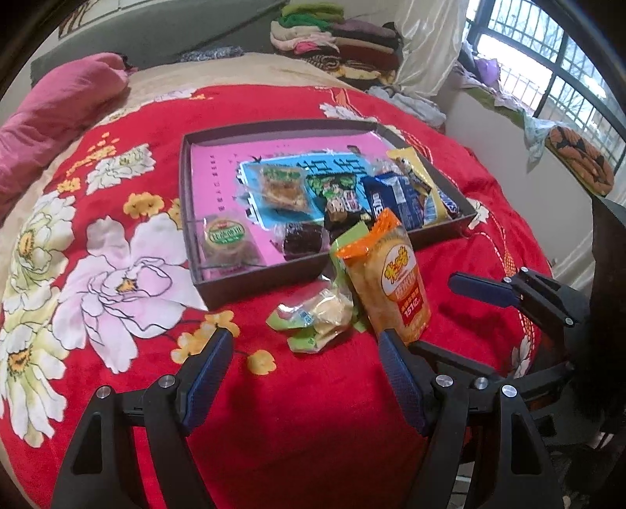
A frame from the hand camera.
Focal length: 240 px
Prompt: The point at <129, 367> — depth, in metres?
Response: 0.112 metres

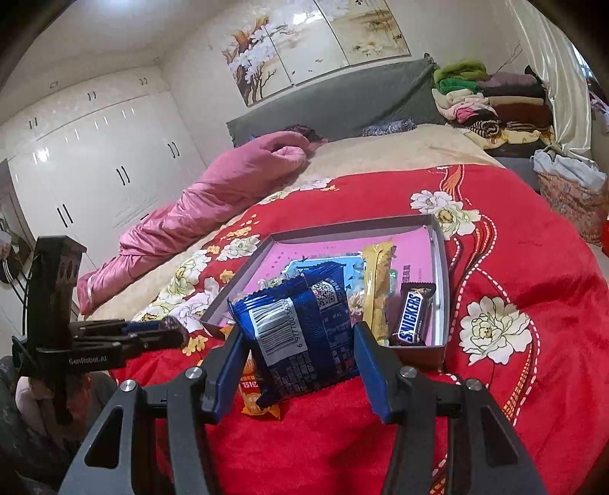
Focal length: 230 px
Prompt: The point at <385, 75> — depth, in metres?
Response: 1.382 metres

